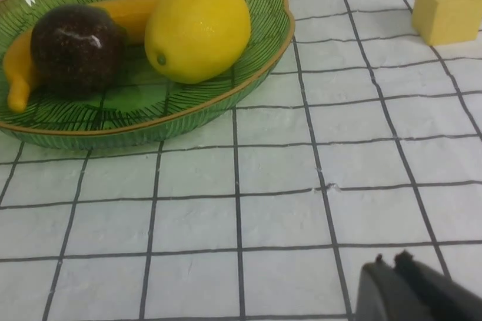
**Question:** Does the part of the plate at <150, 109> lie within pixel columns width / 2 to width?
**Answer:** no

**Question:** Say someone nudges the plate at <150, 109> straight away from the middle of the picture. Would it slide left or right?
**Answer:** left

